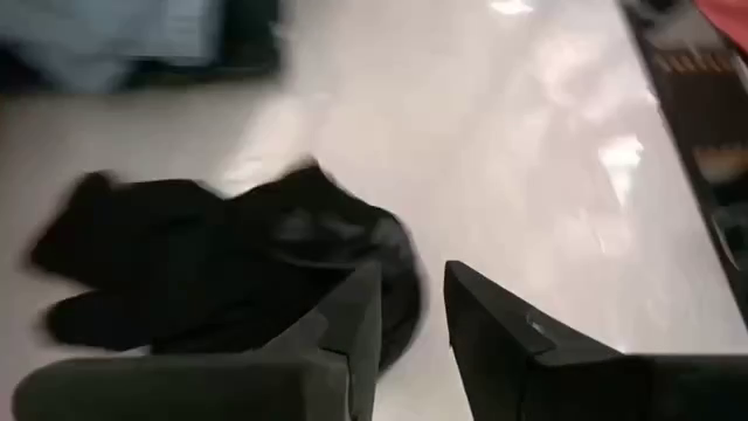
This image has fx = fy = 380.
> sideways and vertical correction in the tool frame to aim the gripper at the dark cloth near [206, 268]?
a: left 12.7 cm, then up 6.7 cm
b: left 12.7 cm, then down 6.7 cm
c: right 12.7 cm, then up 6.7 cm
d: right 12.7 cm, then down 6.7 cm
b
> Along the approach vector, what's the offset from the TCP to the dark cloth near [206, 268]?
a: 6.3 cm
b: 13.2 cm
b
